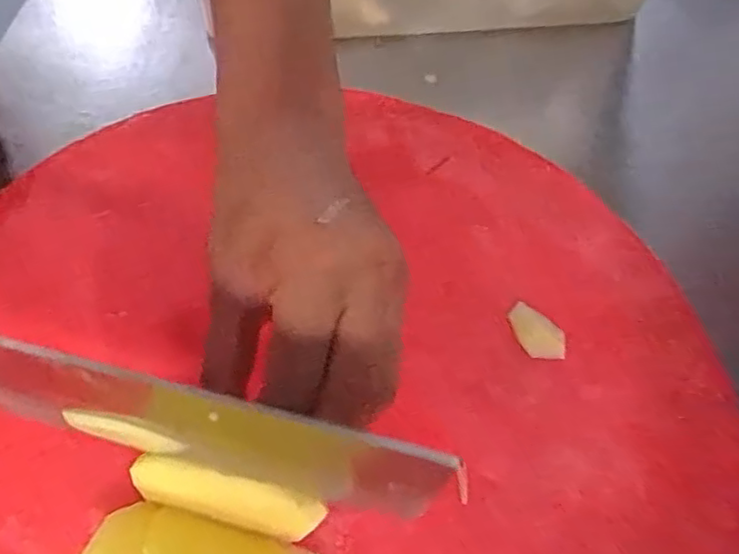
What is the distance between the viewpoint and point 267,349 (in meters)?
0.24

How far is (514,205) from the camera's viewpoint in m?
0.40

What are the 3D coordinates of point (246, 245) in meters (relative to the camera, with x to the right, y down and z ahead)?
(-0.048, -0.012, 0.252)

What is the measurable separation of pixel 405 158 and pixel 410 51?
295mm

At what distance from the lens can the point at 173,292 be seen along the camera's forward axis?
350 mm

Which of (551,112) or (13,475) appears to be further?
(551,112)

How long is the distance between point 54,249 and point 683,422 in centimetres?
34.9

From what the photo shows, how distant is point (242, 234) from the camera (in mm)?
256

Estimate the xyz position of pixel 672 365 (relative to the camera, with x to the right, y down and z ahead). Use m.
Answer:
(0.157, 0.046, 0.349)

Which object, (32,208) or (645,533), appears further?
(32,208)

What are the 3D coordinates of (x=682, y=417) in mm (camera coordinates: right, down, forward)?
(156, 70, 336)

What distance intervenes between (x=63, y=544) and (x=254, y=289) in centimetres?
15.6

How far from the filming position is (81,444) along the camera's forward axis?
1.009ft

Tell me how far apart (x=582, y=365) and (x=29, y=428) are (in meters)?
0.28

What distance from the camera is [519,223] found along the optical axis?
1.285 ft

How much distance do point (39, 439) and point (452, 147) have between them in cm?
28.7

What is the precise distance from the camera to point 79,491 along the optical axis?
29.9 centimetres

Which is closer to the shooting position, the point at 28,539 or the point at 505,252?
the point at 28,539

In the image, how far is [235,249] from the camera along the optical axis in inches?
10.06

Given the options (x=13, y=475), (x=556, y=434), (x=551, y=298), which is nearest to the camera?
(x=13, y=475)

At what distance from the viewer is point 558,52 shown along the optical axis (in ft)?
1.89

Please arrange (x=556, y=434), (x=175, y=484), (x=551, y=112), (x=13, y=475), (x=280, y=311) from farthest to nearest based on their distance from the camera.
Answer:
(x=551, y=112)
(x=556, y=434)
(x=13, y=475)
(x=175, y=484)
(x=280, y=311)

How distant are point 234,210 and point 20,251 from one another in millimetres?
171
